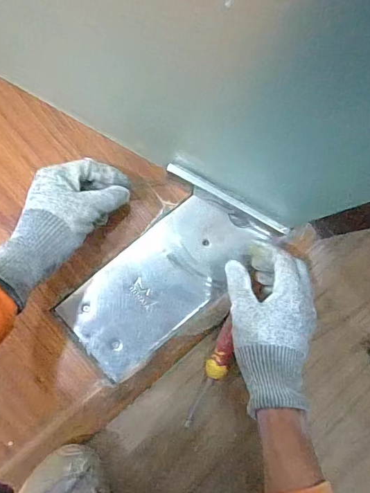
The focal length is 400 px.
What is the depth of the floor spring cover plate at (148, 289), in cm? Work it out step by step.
Opposite edges: (95, 363), (257, 229)
Actual size ≈ 26.5 cm
Size in pixels = √((257 − 95)² + (363 − 229)²) = 210 px
Depth = focal length × actual size / size in pixels = 400 × 26.5 / 210 = 50.5 cm
